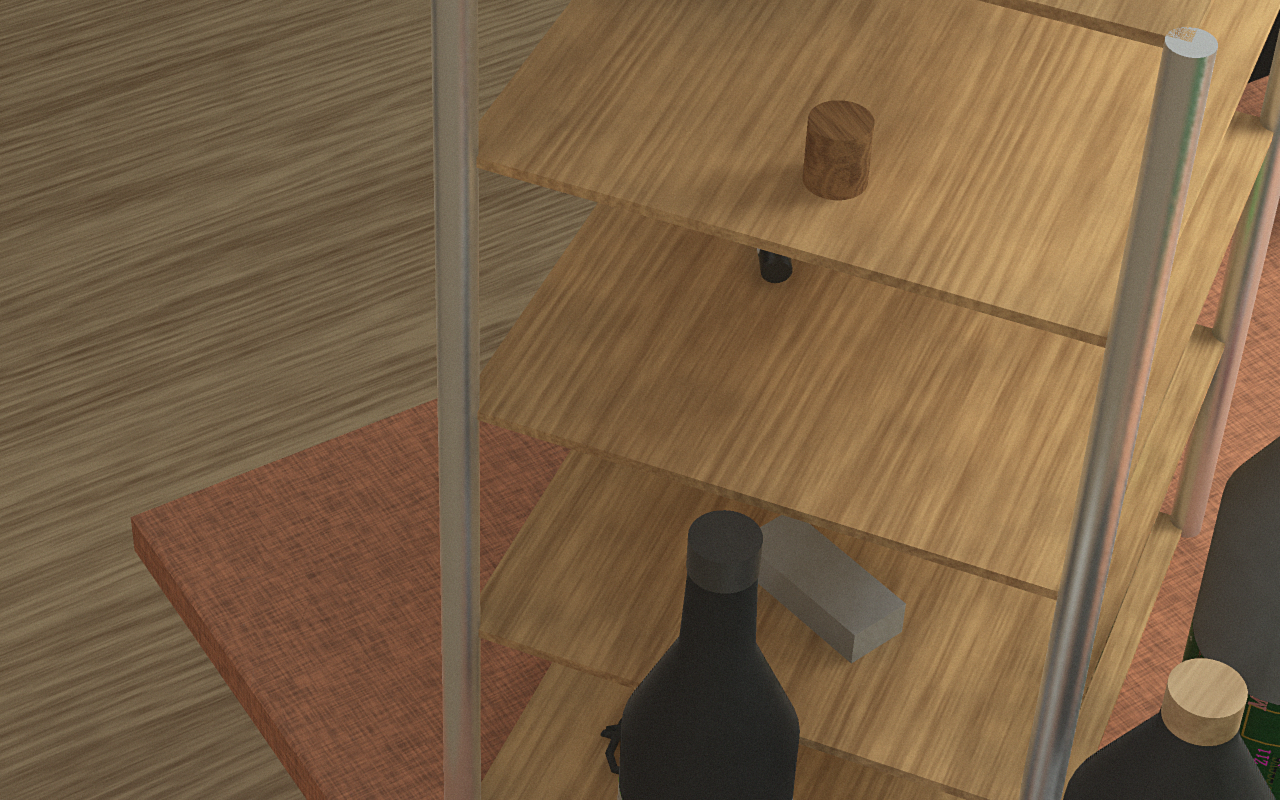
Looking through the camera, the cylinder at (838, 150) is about 1.11 m away.
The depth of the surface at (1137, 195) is 1.02 m.
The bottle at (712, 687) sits 1.18 m from the camera.
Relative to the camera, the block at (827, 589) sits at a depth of 1.32 m.
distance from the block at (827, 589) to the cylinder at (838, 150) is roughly 0.28 m
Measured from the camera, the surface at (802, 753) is 1.45 m away.
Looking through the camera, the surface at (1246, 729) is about 1.31 m away.
